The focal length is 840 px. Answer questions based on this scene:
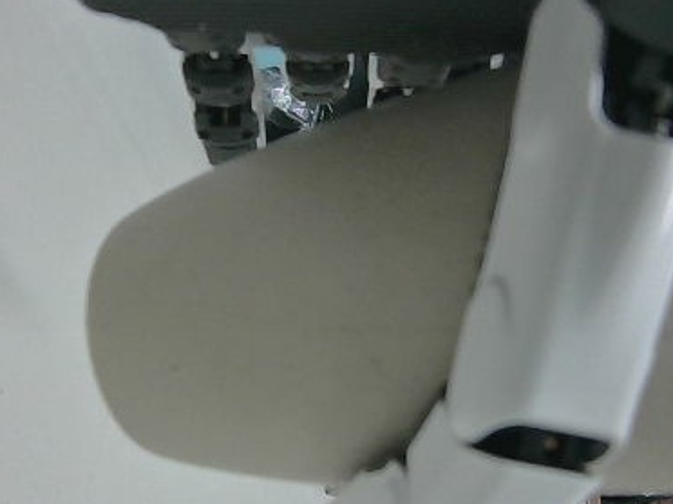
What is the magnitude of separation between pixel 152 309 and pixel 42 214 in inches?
10.84

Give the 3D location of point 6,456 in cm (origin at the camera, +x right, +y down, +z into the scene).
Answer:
(-13.6, 8.4, 34.0)

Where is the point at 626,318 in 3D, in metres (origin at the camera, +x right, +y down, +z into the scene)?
(0.032, 0.007, 0.094)

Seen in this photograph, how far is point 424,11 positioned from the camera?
105 mm

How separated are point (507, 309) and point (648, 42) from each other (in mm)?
33

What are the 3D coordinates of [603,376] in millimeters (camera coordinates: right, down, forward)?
(30, 14, 96)

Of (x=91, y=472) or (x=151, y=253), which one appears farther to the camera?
(x=91, y=472)

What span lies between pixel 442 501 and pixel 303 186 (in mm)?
54

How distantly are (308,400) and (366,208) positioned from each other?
3.2cm

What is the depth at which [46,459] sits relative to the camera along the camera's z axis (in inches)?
14.26

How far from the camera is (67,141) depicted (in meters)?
0.427

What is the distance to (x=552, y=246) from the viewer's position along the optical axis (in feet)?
0.308

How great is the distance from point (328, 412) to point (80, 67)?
370 millimetres

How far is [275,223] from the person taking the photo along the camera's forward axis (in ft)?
0.445

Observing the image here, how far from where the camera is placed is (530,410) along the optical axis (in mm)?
98

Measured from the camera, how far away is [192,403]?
14.3 cm

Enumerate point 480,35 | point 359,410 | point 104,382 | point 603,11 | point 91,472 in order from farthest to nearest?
point 91,472 > point 104,382 > point 359,410 > point 480,35 > point 603,11

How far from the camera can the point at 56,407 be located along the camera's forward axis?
37.6cm

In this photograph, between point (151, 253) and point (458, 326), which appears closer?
point (458, 326)

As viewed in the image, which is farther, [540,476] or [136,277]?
[136,277]

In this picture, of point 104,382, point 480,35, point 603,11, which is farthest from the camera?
point 104,382

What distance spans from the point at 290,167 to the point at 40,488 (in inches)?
10.71

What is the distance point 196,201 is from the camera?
0.148 metres
